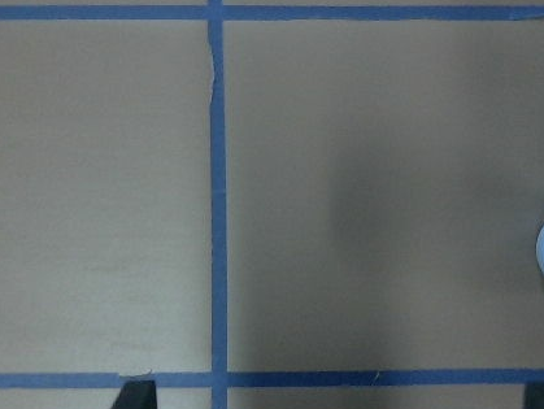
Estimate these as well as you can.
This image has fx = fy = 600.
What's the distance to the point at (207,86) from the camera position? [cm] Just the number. 38.6
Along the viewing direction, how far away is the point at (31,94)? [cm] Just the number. 38.7
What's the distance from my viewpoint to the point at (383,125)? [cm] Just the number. 38.5
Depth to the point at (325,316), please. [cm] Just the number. 38.6
